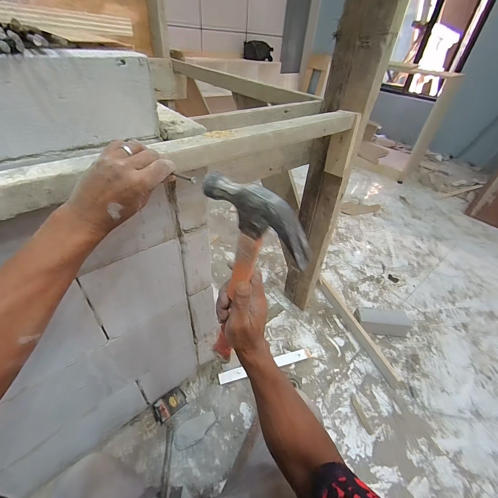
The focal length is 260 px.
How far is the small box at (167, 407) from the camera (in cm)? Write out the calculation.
Edges: (154, 417), (183, 392)
Actual span ≈ 12.5 cm
Apparent span = sqrt((183 - 154)^2 + (417 - 392)^2) = 38 px
Depth = focal length * actual span / apparent span = 260 * 12.5 / 38 = 85.5 cm
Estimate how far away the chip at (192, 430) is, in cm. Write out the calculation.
Edges: (174, 441), (215, 420)
Actual span ≈ 14.3 cm
Apparent span = sqrt((215 - 174)^2 + (441 - 420)^2) = 46 px
Depth = focal length * actual span / apparent span = 260 * 14.3 / 46 = 80.8 cm
